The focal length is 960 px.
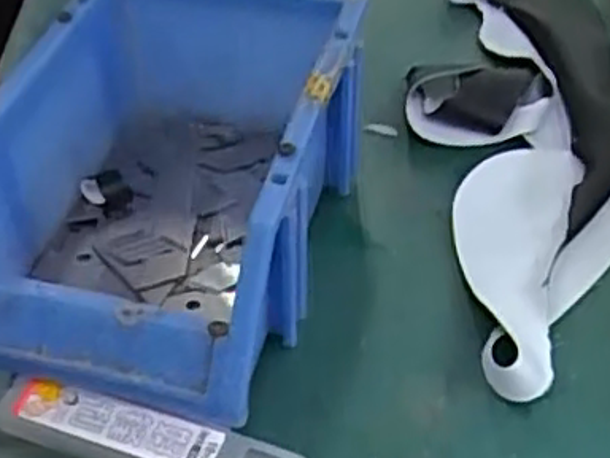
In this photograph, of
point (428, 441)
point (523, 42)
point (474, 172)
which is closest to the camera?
point (428, 441)

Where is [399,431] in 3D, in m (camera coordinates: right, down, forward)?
(0.033, 0.070, 0.331)

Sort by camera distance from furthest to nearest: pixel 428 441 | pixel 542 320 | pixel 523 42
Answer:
pixel 523 42, pixel 542 320, pixel 428 441

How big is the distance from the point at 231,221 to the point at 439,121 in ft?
0.376

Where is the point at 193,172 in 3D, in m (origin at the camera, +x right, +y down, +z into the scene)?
(-0.050, -0.025, 0.428)

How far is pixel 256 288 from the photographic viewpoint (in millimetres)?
302

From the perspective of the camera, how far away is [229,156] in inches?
17.22

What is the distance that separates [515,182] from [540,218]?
24 mm

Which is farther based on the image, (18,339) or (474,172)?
(474,172)

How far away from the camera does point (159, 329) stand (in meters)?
0.314

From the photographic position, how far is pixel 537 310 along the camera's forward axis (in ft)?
1.214

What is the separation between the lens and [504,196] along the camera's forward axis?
1.353ft

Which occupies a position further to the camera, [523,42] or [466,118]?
[523,42]

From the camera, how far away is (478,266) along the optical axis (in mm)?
382

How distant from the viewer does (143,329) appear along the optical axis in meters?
0.316

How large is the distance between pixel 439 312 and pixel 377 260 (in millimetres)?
38

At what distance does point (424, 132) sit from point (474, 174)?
36 mm

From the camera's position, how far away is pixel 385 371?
1.151ft

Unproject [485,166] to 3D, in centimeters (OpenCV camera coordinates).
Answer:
(8.0, -2.8, 42.7)

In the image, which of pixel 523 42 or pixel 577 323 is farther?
pixel 523 42

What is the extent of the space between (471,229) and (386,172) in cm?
6.0

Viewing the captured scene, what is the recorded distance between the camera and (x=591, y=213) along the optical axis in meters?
0.406
